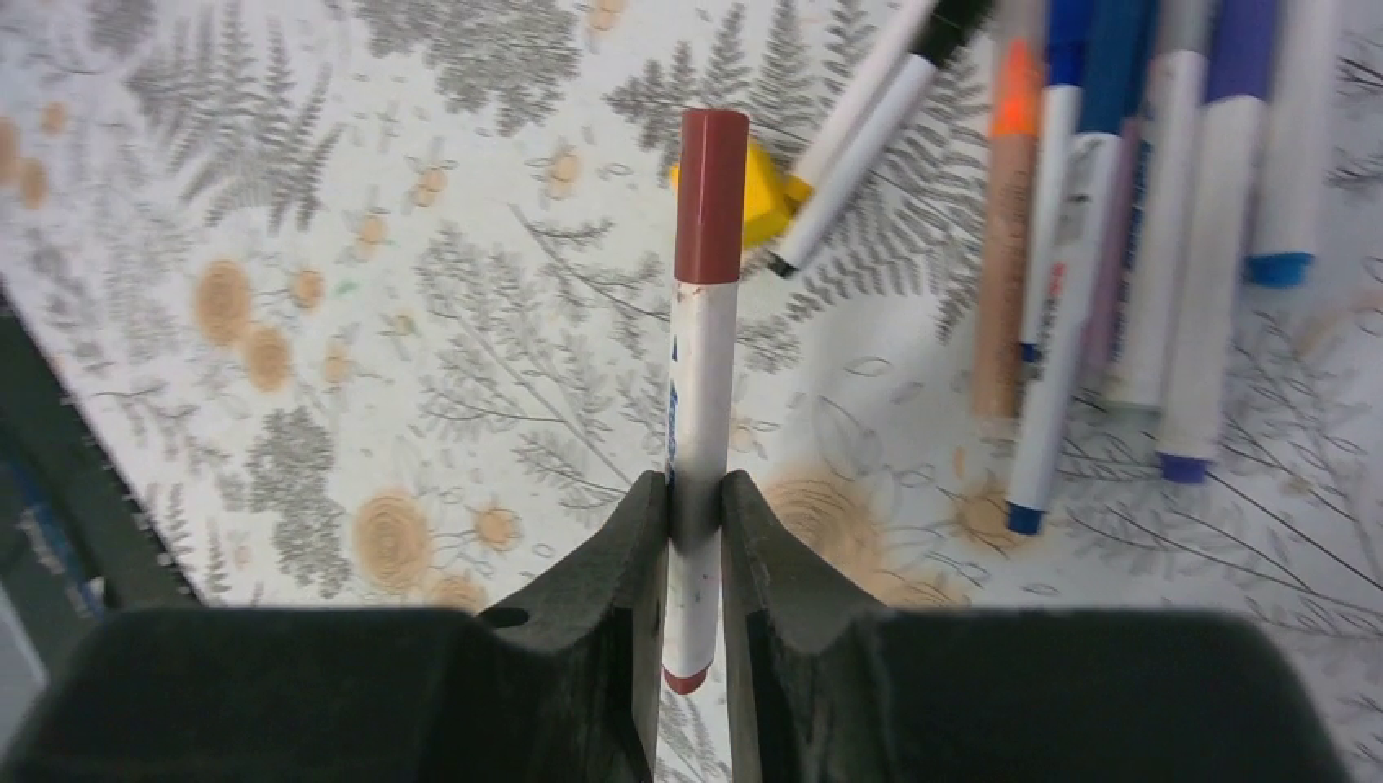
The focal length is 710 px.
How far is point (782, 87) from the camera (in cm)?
22.0
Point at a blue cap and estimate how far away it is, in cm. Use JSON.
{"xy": [1246, 39], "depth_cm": 16.4}
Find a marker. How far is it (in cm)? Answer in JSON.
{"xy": [1222, 204], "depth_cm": 16.7}
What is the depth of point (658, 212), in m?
0.238
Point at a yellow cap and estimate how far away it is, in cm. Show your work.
Location: (765, 207)
Endpoints: (765, 243), (769, 156)
Apparent span = √((769 - 765)² + (243 - 156)²) = 87 px
Real span ≈ 2.5 cm
Depth = focal length × real span / apparent span = 710 × 2.5 / 87 = 20.4 cm
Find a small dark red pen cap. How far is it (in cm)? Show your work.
Location: (713, 126)
Endpoints: (706, 282), (716, 109)
Apparent span = √((716 - 706)² + (282 - 109)²) = 173 px
Real span ≈ 3.0 cm
Depth = focal length × real span / apparent span = 710 × 3.0 / 173 = 12.3 cm
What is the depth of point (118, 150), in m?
0.361
